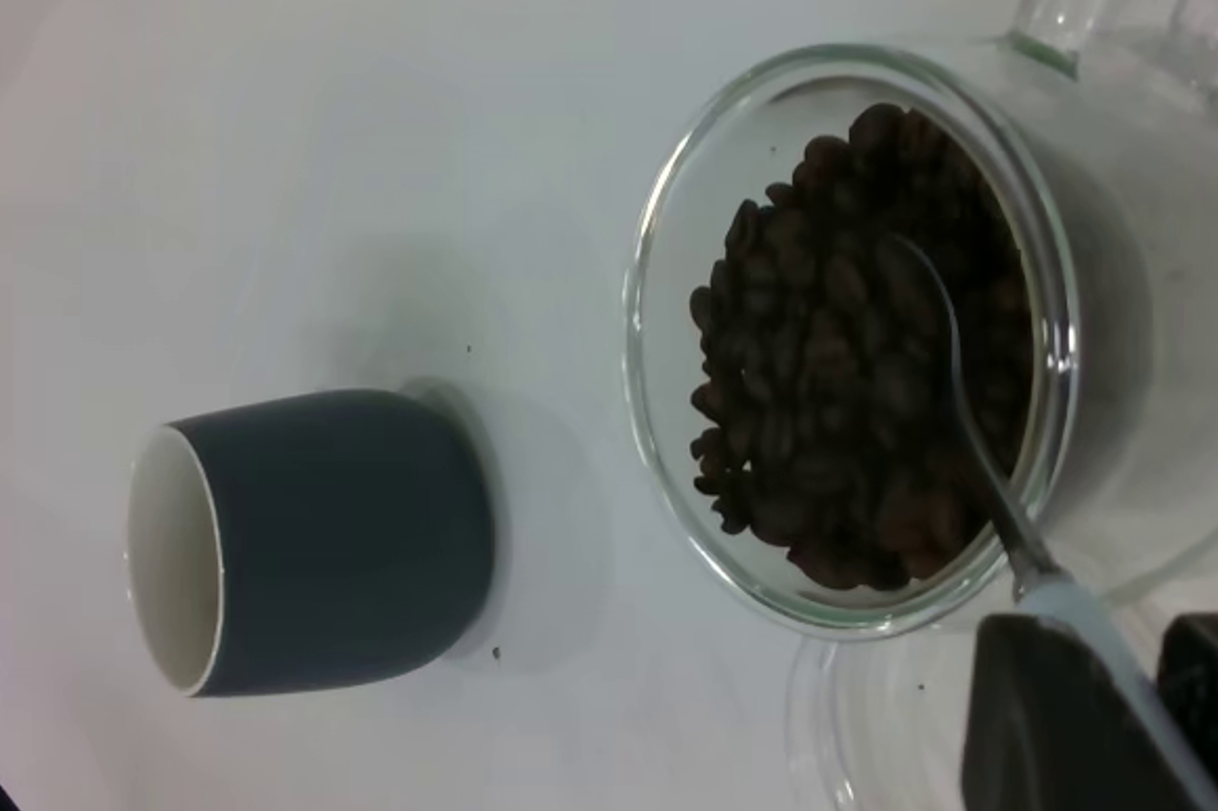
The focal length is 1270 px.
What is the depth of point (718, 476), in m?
0.215
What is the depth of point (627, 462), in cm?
34.5
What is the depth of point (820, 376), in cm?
19.7
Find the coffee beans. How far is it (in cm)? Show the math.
Pixel: (850, 374)
Endpoints: (861, 114), (861, 587)
Apparent span = 587 - 114 = 473 px
Physical span: about 7.2 cm
Depth = focal length * physical span / apparent span = 1270 * 7.2 / 473 = 19.3 cm
